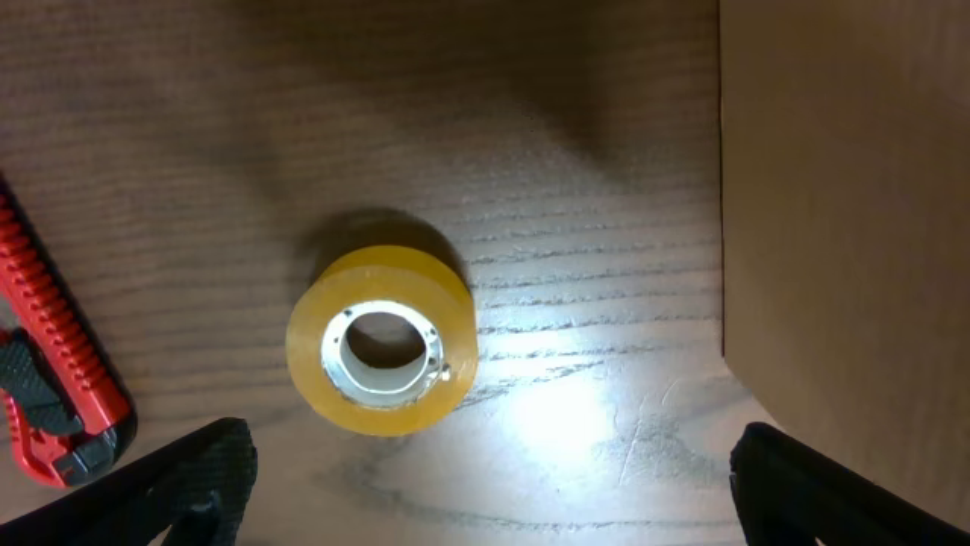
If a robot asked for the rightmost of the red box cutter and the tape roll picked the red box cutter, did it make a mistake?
yes
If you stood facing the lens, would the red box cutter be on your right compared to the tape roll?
yes
